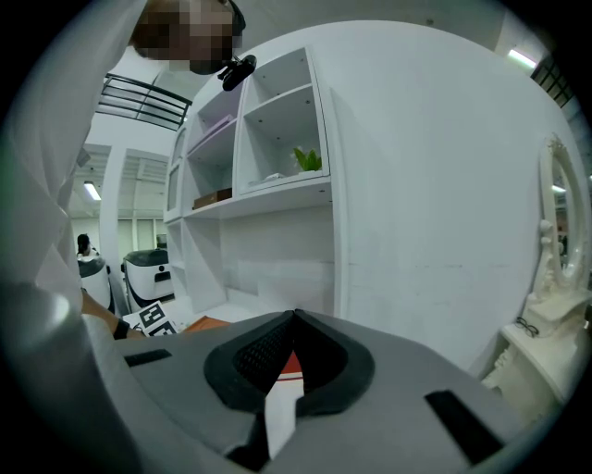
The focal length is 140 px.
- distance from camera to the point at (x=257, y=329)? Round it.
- I'd estimate 3 inches.
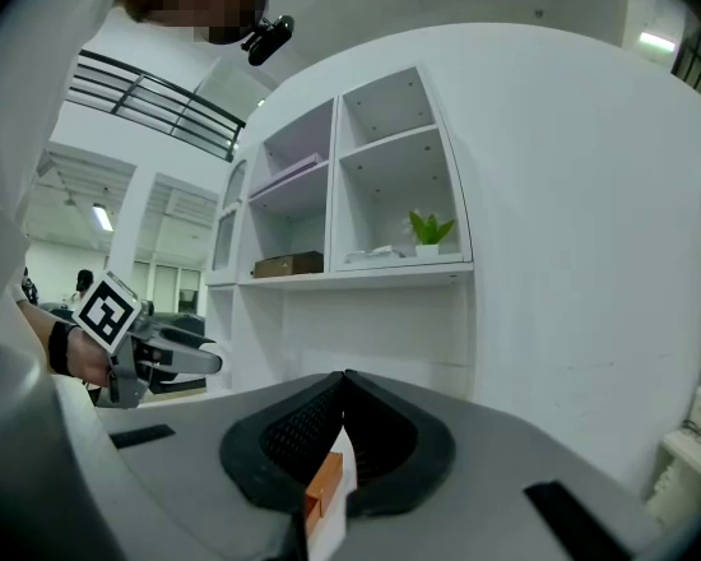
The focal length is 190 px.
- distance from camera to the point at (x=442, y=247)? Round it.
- I'd estimate 20 inches.
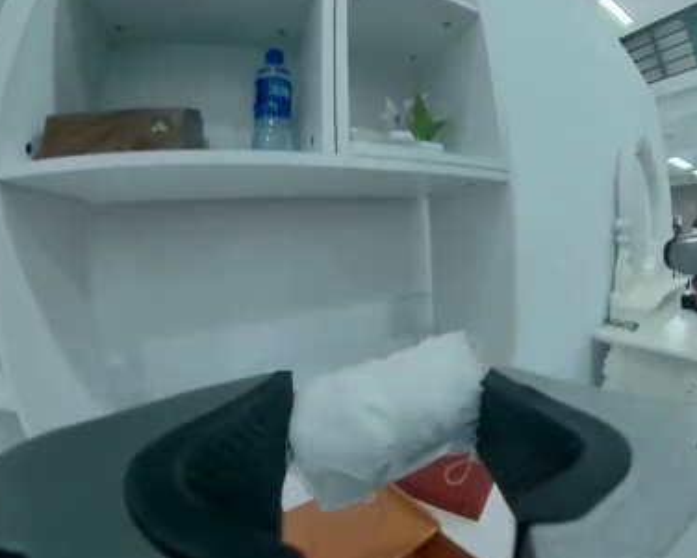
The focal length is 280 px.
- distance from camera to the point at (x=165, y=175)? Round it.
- I'd estimate 12 inches.
